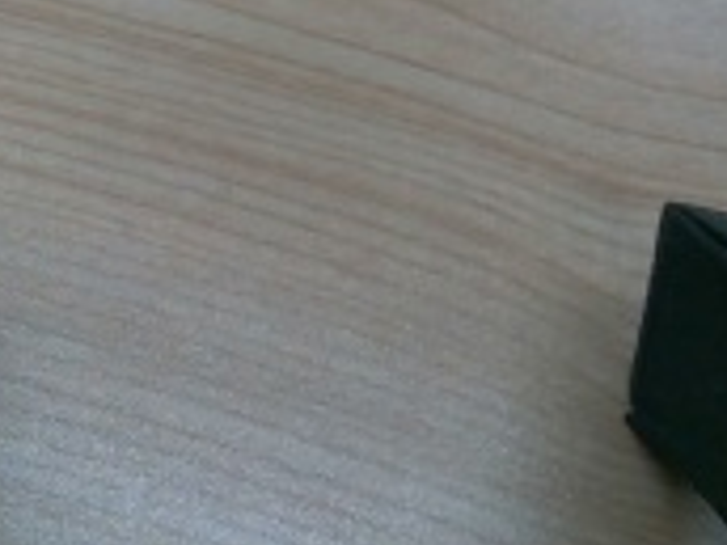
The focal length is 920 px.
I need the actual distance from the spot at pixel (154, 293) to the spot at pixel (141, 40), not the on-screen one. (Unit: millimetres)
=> 38 millimetres.
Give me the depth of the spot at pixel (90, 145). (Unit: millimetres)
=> 113 millimetres.
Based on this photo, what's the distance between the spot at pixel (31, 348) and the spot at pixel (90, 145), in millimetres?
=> 28 millimetres.
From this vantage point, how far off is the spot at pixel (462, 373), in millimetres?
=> 110 millimetres.
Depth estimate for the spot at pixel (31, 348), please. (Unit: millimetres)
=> 101 millimetres.
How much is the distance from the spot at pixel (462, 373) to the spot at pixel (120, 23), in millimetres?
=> 65 millimetres.
